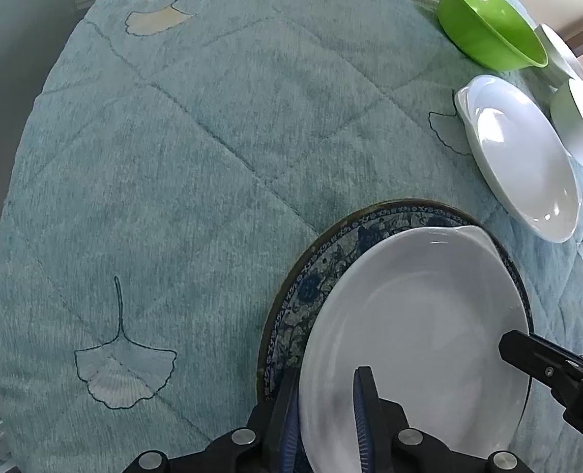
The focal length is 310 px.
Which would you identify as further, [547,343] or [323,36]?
[323,36]

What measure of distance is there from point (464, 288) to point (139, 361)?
15.8cm

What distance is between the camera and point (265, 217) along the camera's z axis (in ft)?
0.462

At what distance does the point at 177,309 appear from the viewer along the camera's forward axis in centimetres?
12.3

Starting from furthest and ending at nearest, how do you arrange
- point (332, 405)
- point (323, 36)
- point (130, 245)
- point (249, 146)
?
point (323, 36), point (249, 146), point (130, 245), point (332, 405)

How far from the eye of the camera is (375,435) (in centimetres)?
6.4

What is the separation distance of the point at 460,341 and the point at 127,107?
0.214 metres

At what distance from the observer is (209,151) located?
14.3 centimetres

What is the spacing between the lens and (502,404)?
0.127m

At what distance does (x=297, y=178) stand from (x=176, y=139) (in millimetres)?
63

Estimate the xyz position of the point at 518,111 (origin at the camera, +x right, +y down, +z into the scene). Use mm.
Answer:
(185, -120, 200)

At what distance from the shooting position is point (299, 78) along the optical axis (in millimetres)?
165

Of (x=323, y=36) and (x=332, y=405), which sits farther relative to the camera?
(x=323, y=36)

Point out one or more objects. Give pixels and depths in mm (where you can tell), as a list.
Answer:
- white eared dish (423, 328): 131 mm
- teal quilted cloth (209, 171): 141 mm
- blue patterned plate (310, 288): 126 mm
- green bowl (489, 19)

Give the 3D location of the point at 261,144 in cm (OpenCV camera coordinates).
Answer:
(-1.6, -4.6, 14.9)

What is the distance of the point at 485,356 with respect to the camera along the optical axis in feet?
0.445

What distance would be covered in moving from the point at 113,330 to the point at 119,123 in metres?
0.102

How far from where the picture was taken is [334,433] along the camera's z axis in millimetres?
100
